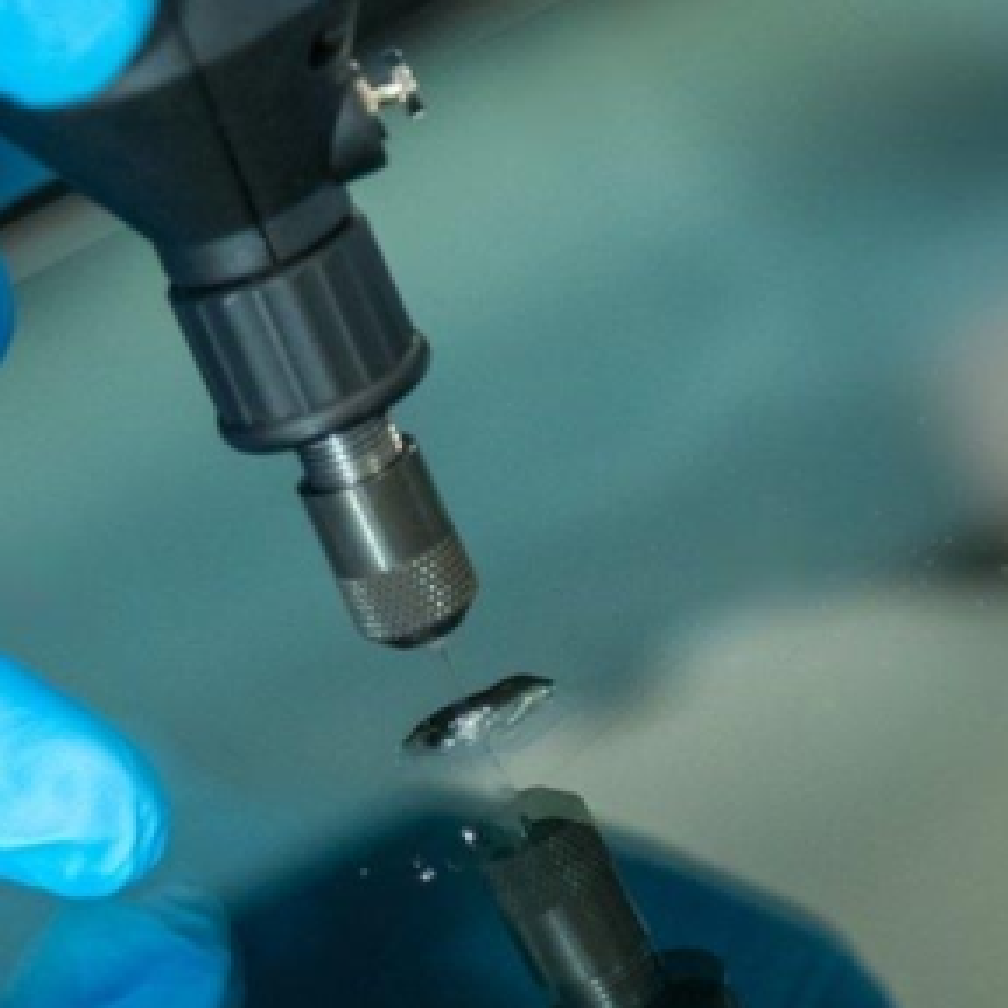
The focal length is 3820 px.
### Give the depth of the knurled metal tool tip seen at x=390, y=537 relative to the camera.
I'd estimate 31.6 cm.

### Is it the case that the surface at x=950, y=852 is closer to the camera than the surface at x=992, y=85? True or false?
True.

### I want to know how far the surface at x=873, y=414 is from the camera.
36.8 cm or so.

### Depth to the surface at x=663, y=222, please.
The camera is 41.9 cm from the surface at x=663, y=222.

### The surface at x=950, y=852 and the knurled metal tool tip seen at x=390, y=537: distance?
Just about 5.2 cm.

